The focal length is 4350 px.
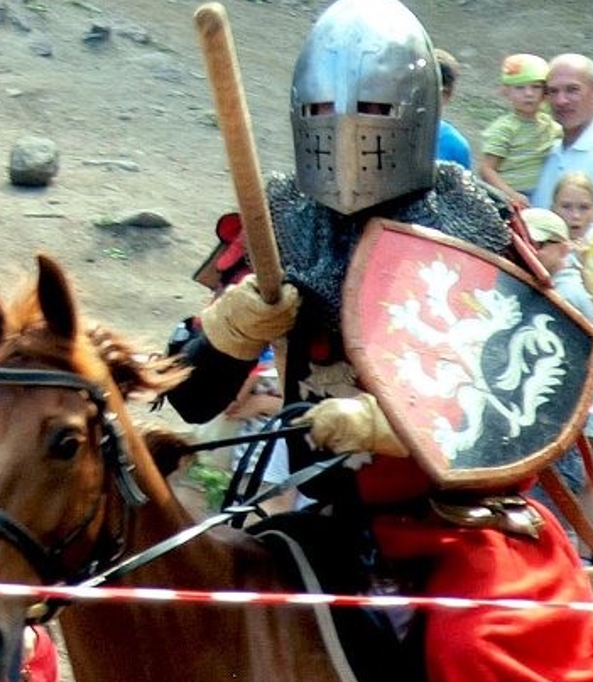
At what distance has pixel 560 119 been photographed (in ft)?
55.4

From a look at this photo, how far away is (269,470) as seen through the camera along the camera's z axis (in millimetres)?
14032

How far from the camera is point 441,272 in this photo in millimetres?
8749

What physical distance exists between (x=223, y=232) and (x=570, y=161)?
7135 millimetres

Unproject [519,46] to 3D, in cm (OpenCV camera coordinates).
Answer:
(131, -173, 2562)

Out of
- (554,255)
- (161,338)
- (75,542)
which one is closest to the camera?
(75,542)

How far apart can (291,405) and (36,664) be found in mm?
778

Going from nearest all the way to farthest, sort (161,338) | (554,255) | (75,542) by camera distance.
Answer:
(75,542), (554,255), (161,338)

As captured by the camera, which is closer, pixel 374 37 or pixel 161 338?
pixel 374 37

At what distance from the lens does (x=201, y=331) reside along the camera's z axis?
888 centimetres

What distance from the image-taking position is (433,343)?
859 cm

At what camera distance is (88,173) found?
2071cm

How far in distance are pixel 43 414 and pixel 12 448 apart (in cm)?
12

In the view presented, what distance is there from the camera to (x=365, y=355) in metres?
8.33

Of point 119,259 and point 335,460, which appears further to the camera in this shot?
point 119,259

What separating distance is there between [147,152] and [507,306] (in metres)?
12.7

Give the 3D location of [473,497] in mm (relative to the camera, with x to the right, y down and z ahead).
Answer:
(356, 313, 8732)

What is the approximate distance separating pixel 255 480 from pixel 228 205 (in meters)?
12.4

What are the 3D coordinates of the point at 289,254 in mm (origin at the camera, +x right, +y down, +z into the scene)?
(-14, -178, 8907)

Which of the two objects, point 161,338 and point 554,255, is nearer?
point 554,255

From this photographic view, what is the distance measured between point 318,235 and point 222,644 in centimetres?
100

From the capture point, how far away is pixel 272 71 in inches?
935

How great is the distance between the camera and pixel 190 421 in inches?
357
